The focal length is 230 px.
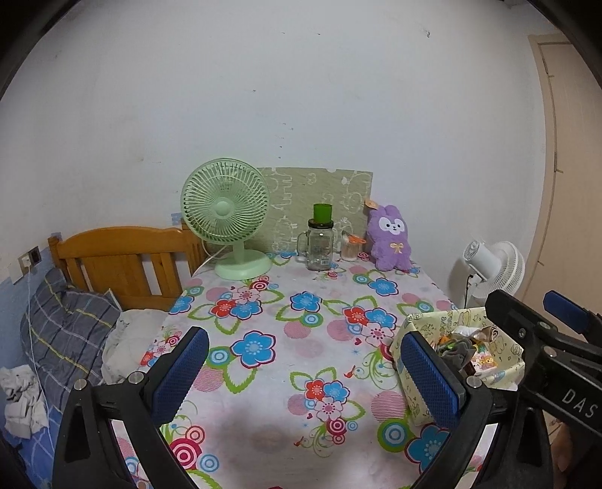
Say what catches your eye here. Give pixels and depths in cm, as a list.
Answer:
- counter (263, 361): 36.9 cm

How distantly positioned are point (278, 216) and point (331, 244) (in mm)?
209

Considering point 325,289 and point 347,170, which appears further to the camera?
point 347,170

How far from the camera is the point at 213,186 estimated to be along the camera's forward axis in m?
0.465

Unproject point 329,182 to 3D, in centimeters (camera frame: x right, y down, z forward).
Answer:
(8.1, -25.4, 70.4)

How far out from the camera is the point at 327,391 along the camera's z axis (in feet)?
1.041

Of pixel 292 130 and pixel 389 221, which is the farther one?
pixel 389 221

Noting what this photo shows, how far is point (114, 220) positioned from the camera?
66.9 cm

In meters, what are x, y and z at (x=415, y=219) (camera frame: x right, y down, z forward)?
(0.408, -0.158, 0.770)

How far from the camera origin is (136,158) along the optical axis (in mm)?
589

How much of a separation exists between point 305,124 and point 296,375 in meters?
0.661

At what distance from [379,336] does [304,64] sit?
779mm

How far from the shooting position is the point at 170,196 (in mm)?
667

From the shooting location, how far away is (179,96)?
0.523m

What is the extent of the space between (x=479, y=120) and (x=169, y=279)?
1.375 metres

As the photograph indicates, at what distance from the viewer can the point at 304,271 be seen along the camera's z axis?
2.187 ft

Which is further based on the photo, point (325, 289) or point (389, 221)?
point (389, 221)

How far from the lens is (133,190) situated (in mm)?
636
